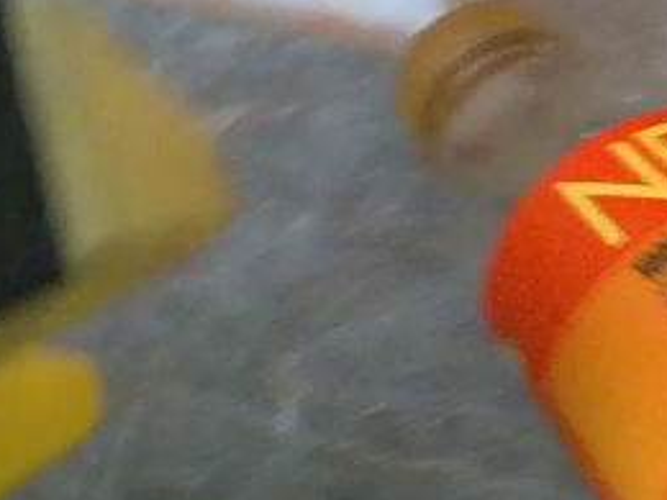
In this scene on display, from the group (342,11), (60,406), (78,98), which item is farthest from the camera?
(342,11)

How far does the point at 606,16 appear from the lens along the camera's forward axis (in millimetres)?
230

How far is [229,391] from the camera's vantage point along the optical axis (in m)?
0.240

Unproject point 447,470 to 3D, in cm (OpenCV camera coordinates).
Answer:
(2.2, 4.3, 20.2)

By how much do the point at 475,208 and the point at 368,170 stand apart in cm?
3.6

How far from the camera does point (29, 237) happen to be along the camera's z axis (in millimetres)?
102

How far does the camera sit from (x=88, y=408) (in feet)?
0.709

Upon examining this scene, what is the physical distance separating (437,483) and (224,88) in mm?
158

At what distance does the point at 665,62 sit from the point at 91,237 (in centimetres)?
16.2

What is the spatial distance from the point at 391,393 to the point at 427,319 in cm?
1.9

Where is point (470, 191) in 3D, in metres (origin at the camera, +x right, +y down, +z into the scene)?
(0.033, -0.014, 0.243)

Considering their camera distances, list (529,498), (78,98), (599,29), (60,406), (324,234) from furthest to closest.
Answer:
1. (324,234)
2. (599,29)
3. (60,406)
4. (529,498)
5. (78,98)

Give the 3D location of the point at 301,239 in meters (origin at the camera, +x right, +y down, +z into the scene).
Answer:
(-0.008, -0.003, 0.259)

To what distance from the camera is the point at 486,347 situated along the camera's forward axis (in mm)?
215

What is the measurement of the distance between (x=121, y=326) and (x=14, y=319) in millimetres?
166

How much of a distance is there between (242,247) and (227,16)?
0.107 metres

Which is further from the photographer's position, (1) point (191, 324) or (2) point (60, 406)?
(1) point (191, 324)

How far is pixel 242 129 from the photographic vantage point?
297 mm

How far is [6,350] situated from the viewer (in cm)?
11.4

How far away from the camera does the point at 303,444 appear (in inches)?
8.71

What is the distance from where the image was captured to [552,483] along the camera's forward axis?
19.1 centimetres

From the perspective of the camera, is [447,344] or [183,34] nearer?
[447,344]
